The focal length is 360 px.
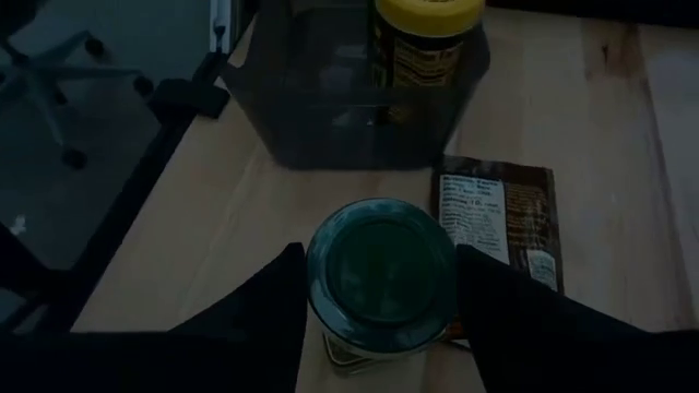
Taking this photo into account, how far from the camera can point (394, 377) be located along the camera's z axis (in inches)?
7.12

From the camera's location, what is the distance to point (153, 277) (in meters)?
0.21

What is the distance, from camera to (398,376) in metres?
0.18

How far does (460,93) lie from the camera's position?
0.18 m

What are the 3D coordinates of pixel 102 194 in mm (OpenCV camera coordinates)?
(-869, -11, 1217)

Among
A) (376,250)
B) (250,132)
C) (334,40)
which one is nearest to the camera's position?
(376,250)

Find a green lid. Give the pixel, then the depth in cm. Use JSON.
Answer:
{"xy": [381, 274], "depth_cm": 10.0}

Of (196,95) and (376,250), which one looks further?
(196,95)

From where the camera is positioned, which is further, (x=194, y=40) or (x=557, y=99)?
(x=194, y=40)

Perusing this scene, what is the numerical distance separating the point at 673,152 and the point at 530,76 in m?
0.11

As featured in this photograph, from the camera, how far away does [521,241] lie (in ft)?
0.66

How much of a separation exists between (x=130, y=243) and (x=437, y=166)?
0.20 meters

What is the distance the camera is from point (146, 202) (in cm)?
23.7

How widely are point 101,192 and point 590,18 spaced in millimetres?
1425

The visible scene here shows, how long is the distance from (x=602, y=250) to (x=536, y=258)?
5.0 cm

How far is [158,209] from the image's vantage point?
23.4 centimetres

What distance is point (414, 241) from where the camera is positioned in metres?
0.10

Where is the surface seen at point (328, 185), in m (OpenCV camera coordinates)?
(-0.016, -0.009, 0.238)

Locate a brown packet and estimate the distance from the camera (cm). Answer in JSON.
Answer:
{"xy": [497, 231], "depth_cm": 20.4}
